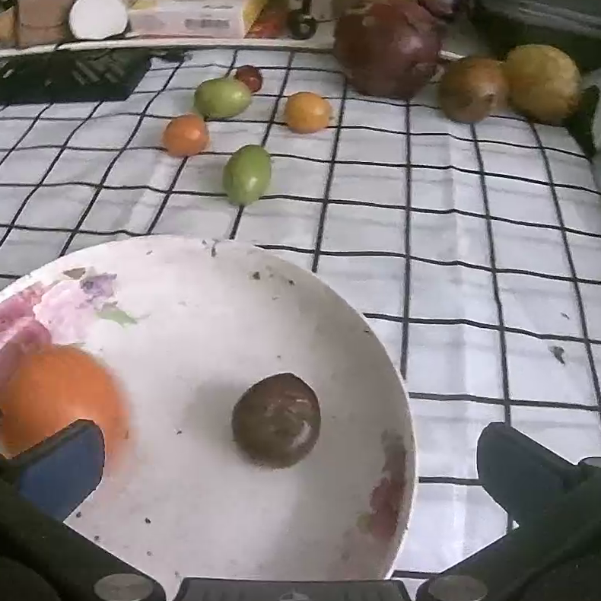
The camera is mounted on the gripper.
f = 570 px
Prompt: To shrink the gap between the dark brown fruit near column 276, row 416 and the large dark red fruit near column 386, row 42, which way in the picture should the dark brown fruit near column 276, row 416 be slid, right or left?
a. right
b. left
Response: a.

Prompt: Holding which one near the lens would still let the robot see more of the scene, the dark brown fruit near column 276, row 416 or the large dark red fruit near column 386, row 42?
a. the large dark red fruit
b. the dark brown fruit
Response: b.

Prompt: A horizontal line sweeps down the photo from the top edge. Which of the large dark red fruit near column 386, row 42 or the dark brown fruit near column 276, row 416 does it touch first?
a. the dark brown fruit
b. the large dark red fruit
Response: b.

Prompt: If the dark brown fruit near column 276, row 416 were used as a stand-in for the size of the large dark red fruit near column 386, row 42, would that underestimate or overestimate the size of the large dark red fruit near column 386, row 42?
a. underestimate
b. overestimate
Response: a.

Prompt: With x counting up from the image's left edge, would assigning the dark brown fruit near column 276, row 416's x to the large dark red fruit near column 386, row 42 by mistake give an x that is too small or too large?
a. too large
b. too small
Response: b.

Prompt: If the large dark red fruit near column 386, row 42 gets picked up only if it is not farther from the camera than the dark brown fruit near column 276, row 416, does the large dark red fruit near column 386, row 42 get picked up?
a. no
b. yes
Response: a.

